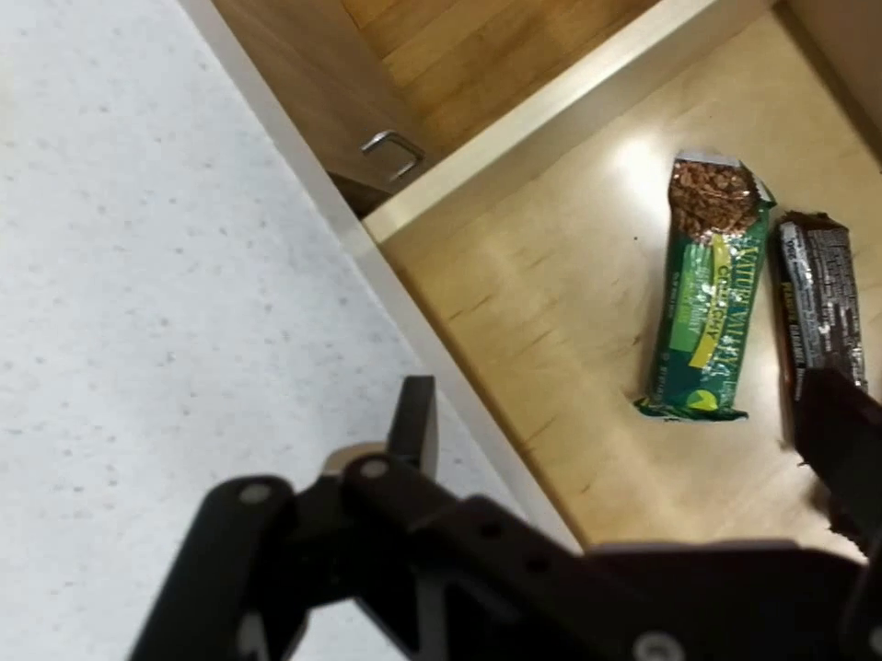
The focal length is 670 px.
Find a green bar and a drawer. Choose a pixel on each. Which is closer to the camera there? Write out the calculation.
Green bar: pixel (705, 292), depth ≈ 32.9 cm
Drawer: pixel (569, 109), depth ≈ 27.3 cm
Compare the depths: 27.3 < 32.9
Closer to the camera: drawer
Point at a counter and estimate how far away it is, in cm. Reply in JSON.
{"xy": [155, 274], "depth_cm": 23.2}
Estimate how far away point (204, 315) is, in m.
0.231
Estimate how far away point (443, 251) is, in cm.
37.3
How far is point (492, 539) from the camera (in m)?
0.089
